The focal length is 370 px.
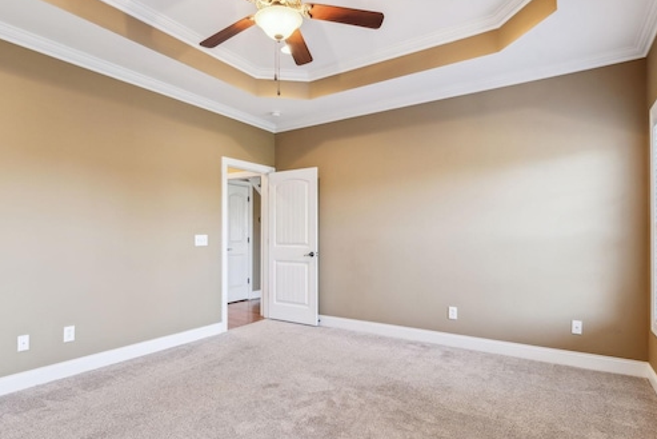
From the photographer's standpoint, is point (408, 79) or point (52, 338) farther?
point (408, 79)

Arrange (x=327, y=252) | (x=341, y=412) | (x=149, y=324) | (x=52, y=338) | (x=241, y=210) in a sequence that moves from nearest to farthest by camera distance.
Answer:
(x=341, y=412) < (x=52, y=338) < (x=149, y=324) < (x=327, y=252) < (x=241, y=210)

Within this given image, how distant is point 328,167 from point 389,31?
1903 millimetres

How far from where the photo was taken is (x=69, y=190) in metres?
3.12

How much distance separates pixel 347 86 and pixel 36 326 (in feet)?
12.2

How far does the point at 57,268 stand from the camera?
300 cm

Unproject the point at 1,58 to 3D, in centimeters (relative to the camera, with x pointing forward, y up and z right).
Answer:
(275, 123, -249)

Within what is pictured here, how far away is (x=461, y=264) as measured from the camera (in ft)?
13.1

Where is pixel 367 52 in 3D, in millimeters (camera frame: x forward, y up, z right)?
(3829, 1687, 383)

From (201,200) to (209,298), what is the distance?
46.2 inches

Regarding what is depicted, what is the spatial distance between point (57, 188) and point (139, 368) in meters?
1.73

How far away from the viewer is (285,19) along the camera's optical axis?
231 cm

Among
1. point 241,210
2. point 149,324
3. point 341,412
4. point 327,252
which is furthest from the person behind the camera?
point 241,210

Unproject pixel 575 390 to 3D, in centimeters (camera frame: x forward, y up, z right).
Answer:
(287, -133, 191)

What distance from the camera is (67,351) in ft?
9.94

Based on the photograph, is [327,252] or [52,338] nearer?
[52,338]

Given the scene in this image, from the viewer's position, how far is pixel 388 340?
4171mm

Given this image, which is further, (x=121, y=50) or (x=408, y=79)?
(x=408, y=79)

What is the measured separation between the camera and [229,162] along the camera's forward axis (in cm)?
468

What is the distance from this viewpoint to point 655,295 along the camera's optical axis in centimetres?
301

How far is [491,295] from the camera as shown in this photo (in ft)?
12.6

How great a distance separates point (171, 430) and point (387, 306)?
2.81 m

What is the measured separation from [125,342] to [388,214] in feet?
10.3
